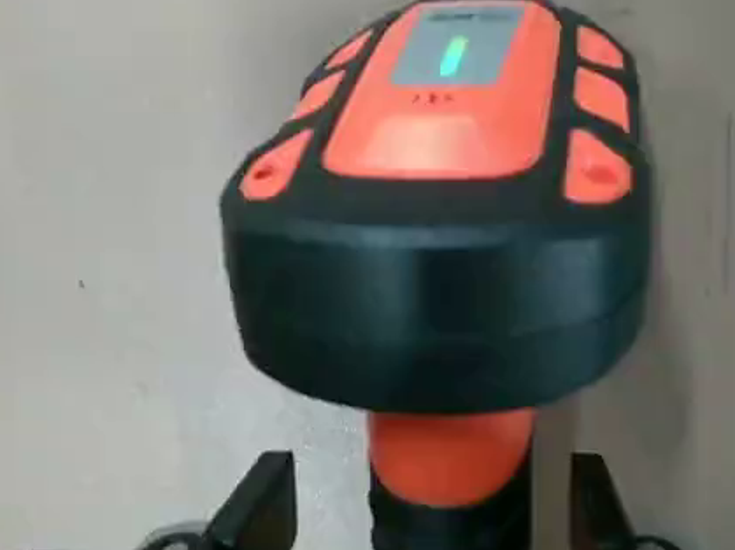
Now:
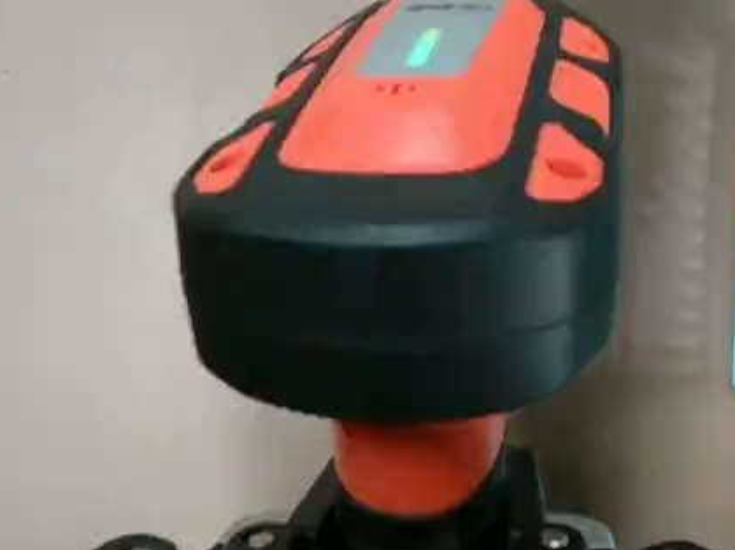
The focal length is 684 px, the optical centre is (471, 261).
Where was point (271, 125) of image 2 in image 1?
on the gripper
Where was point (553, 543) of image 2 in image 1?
on the gripper
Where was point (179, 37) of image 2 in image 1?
hidden
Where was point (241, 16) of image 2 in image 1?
hidden
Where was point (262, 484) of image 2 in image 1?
out of view
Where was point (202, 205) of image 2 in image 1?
on the gripper
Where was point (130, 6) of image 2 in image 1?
hidden
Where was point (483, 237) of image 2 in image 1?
moved
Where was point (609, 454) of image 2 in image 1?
out of view
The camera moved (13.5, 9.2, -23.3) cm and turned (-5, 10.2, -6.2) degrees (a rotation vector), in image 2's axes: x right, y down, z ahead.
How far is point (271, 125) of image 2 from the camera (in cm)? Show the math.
Same point in image 1: it moves with the camera, so can't triangulate
Depth by eye: about 10.3 cm
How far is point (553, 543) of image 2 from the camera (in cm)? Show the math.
Same point in image 1: it moves with the camera, so can't triangulate
Depth by eye: about 10.7 cm
